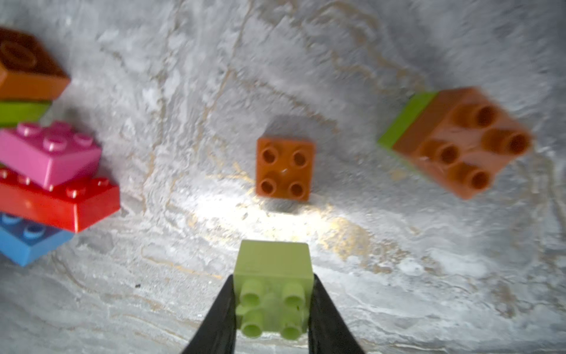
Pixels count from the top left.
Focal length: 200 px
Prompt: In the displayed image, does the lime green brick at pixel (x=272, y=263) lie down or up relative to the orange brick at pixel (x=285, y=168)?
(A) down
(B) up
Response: (A)

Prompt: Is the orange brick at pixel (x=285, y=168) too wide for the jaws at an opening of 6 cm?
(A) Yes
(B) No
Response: (B)

